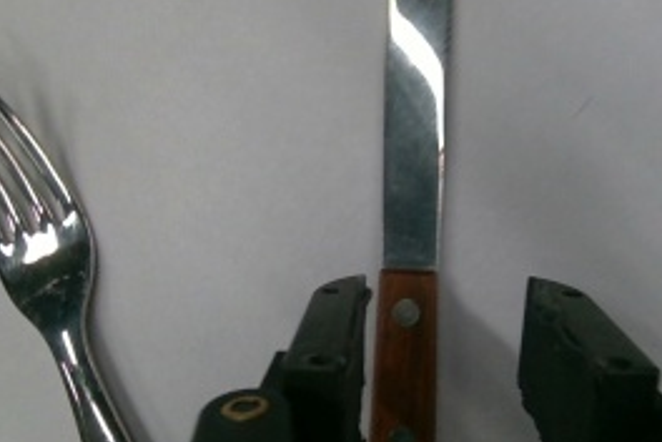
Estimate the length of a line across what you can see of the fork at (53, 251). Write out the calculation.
Actual span ≈ 2.4 cm
Edges: (2, 278), (91, 232)
Apparent span = √((91 − 2)² + (278 − 232)²) = 100 px
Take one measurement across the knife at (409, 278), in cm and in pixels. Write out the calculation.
Actual span ≈ 1.2 cm
Edges: (383, 277), (435, 279)
Apparent span = √((435 − 383)² + (279 − 277)²) = 52 px
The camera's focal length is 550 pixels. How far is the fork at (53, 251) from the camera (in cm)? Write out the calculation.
Distance = focal length × actual span / apparent span = 550 × 2.4 / 100 = 13.2 cm
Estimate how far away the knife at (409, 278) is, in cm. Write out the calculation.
Distance = focal length × actual span / apparent span = 550 × 1.2 / 52 = 12.7 cm
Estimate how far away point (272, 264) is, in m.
0.128
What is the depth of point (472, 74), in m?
0.130
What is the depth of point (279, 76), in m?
0.131
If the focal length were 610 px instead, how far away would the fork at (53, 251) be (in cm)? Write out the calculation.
Distance = focal length × actual span / apparent span = 610 × 2.4 / 100 = 14.6 cm
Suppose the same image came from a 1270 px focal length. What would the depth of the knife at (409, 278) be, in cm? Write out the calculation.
Distance = focal length × actual span / apparent span = 1270 × 1.2 / 52 = 29.3 cm
